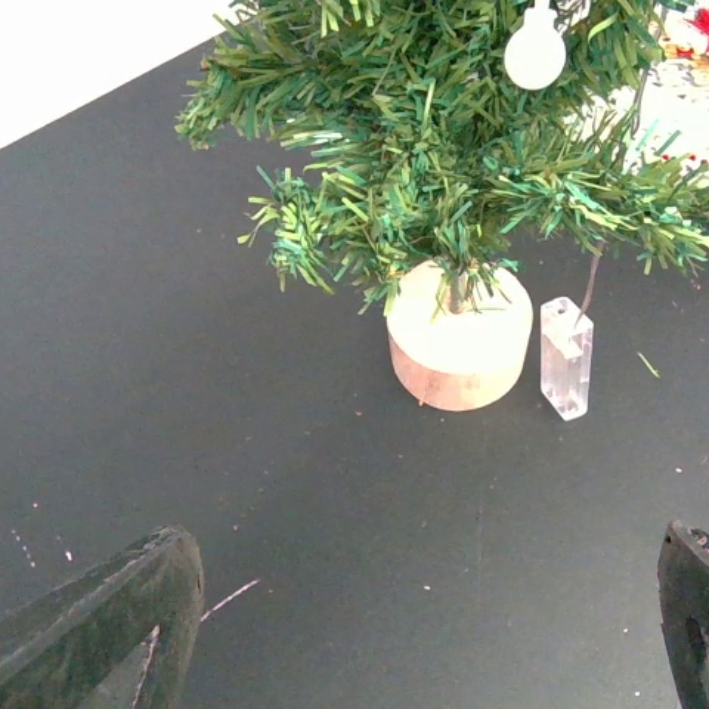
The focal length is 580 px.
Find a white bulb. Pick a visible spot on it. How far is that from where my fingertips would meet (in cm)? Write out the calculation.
Where the fingertips would meet: at (434, 559), depth ≈ 9.6 cm
White bulb: at (535, 52), depth ≈ 14.5 cm
Forward = object depth - fingertip depth = 14.5 - 9.6 = 4.9 cm
Right of the fingertips ≈ 2.6 cm
Down from the fingertips ≈ -11.0 cm
Total distance = √(forward² + right² + down²) = √(4.9² + 2.6² + (-11.0)²) = 12.3 cm
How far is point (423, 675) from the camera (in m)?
0.309
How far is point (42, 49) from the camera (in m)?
0.529
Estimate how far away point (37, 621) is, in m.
0.062
